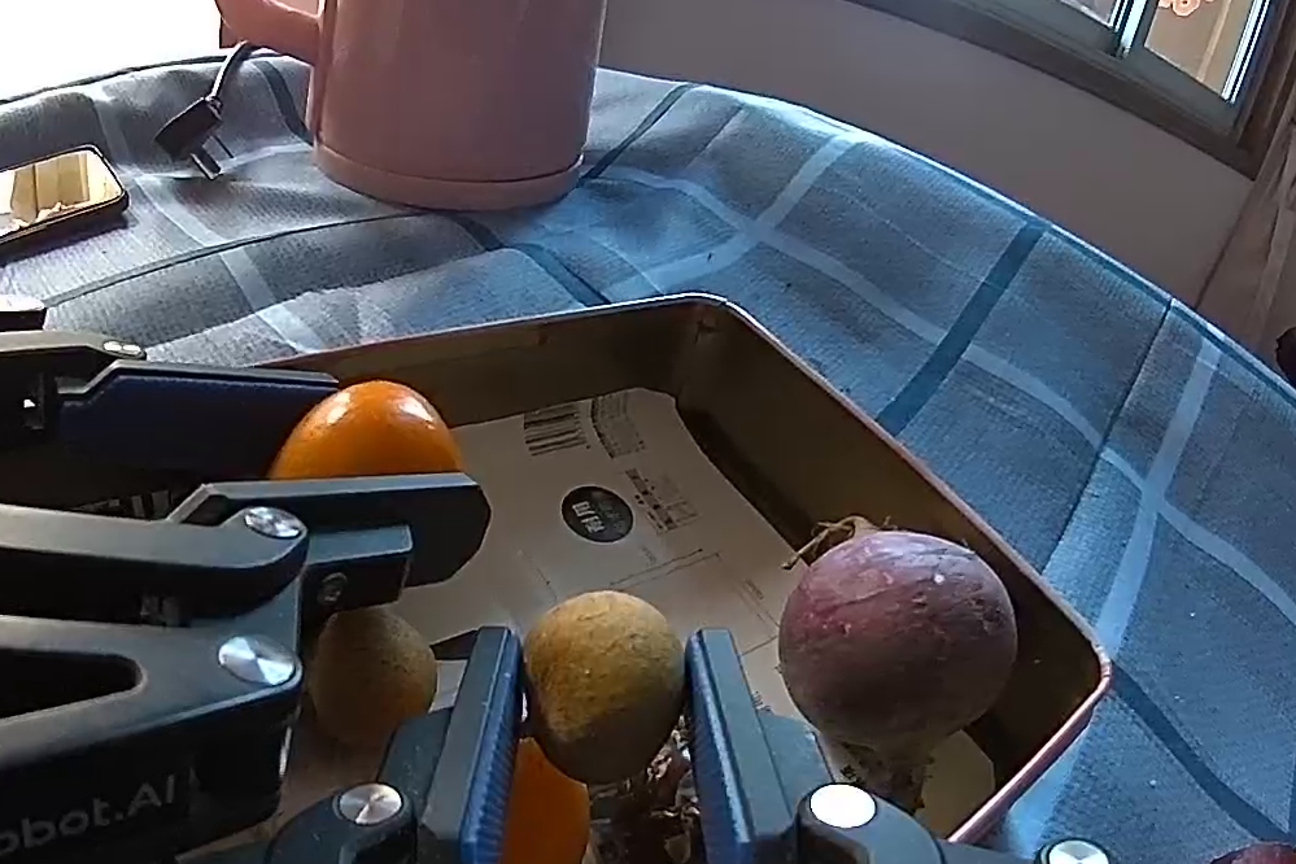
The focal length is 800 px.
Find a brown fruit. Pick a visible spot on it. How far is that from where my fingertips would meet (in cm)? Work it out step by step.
Where the fingertips would meet: at (602, 665), depth ≈ 12.9 cm
Brown fruit: at (603, 667), depth ≈ 10.7 cm
Forward = object depth - fingertip depth = 10.7 - 12.9 = -2.2 cm
Right of the fingertips ≈ 0.0 cm
Down from the fingertips ≈ -0.6 cm
Distance = sqrt(forward^2 + right^2 + down^2) = sqrt((-2.2)^2 + 0.0^2 + (-0.6)^2) = 2.3 cm
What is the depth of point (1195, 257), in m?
1.650
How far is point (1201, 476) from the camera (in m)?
0.251
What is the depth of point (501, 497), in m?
0.200
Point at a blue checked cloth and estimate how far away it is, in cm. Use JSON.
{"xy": [1217, 744], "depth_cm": 17.7}
